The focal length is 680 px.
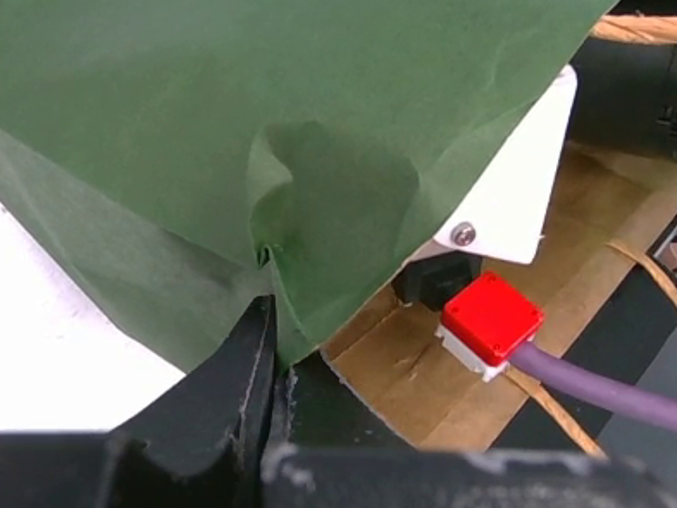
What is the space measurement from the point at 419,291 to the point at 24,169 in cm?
10.5

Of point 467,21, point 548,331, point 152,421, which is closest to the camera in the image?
point 152,421

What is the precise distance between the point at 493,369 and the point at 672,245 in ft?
1.289

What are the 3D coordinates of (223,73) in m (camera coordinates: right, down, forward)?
(-0.026, -0.040, 0.150)

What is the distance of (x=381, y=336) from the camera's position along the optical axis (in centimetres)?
23.4

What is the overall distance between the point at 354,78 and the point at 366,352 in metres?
0.116

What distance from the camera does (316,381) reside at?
9.7cm

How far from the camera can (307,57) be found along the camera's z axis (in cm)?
14.5

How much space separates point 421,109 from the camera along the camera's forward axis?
0.128 m

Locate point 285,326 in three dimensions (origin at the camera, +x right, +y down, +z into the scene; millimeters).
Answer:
(-9, 12, 110)

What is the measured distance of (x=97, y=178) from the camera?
145 millimetres

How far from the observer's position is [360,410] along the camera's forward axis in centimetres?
8.8

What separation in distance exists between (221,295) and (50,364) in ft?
0.741

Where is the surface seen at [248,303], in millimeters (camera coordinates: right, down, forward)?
(-18, 10, 132)

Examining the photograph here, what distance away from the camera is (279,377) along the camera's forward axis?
10.2cm

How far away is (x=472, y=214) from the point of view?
5.76 inches

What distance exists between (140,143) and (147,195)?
1.5 cm

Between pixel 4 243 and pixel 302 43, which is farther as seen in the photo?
pixel 4 243

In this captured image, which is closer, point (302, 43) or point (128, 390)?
point (302, 43)

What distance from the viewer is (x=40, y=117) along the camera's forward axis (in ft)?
0.529

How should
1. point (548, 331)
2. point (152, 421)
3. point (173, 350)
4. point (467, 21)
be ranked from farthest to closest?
point (548, 331) > point (173, 350) > point (467, 21) > point (152, 421)

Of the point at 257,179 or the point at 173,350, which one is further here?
the point at 173,350
